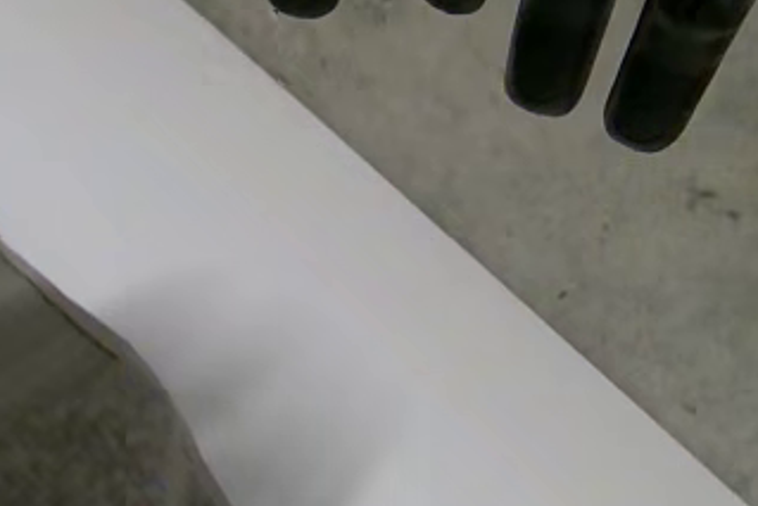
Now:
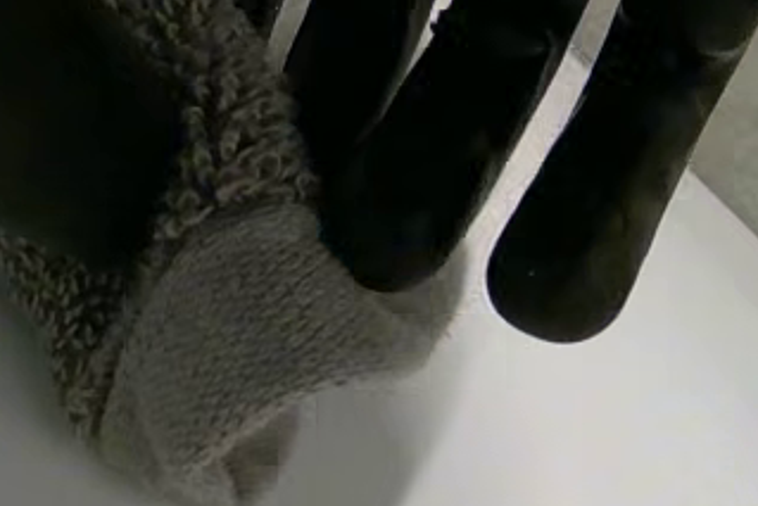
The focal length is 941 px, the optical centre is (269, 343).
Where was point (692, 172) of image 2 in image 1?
[581, 352]
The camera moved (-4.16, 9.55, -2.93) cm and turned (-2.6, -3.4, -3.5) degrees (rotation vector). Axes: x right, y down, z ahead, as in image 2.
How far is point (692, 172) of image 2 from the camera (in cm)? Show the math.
Match in image 1: (581, 352)
Lens distortion: small
With the camera's turn undone = (581, 352) rotated by (2.6, 3.4, 3.5) degrees = (644, 330)
Shift in y = 330 - 172 = 158 px
Pixels from centre = 330 - 343 = -13 px
Depth = (focal length × move down - pixels from centre × move ahead) / shift = (941 × 9.55 - (-13) × (-2.93)) / 158 = (8986.55 - 38.09) / 158 = 8948.46 / 158 = 56.6 cm
